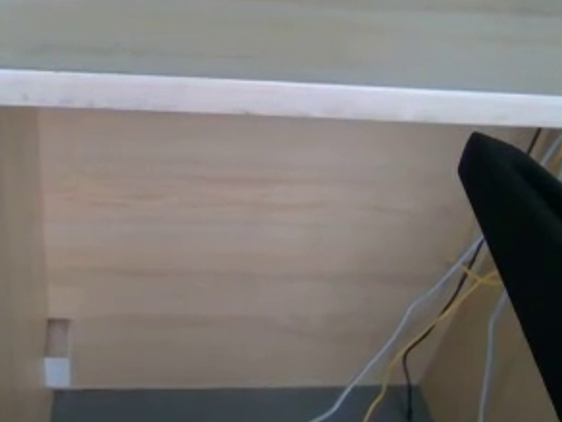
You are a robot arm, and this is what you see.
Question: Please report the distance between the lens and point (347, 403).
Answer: It's 123.8 cm away.

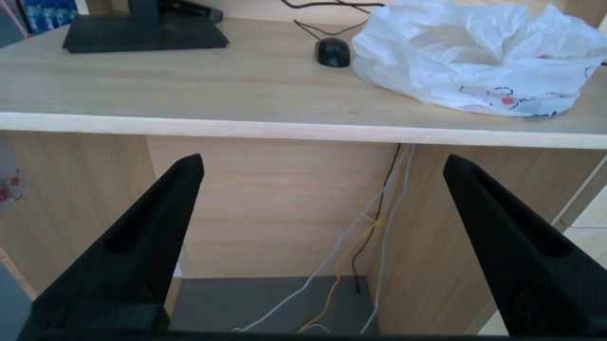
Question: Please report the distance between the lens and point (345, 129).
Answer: It's 34.6 cm away.

